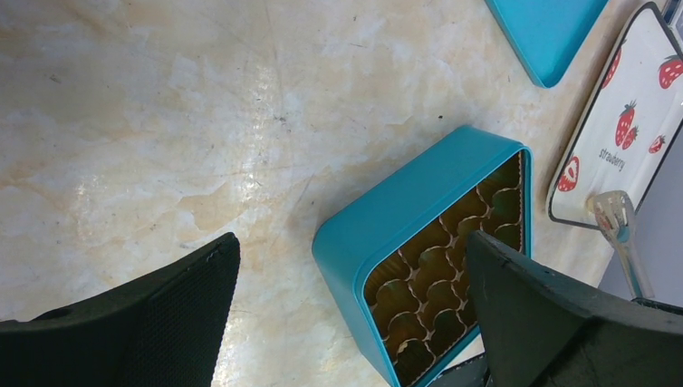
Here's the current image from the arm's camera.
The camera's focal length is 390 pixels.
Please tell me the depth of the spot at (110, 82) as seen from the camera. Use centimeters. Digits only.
18.4
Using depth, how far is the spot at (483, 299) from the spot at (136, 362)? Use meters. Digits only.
0.100
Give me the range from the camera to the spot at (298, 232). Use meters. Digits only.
0.281
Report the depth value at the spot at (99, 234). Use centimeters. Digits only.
20.7
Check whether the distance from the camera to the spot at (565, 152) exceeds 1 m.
no
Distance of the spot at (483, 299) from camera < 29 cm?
yes
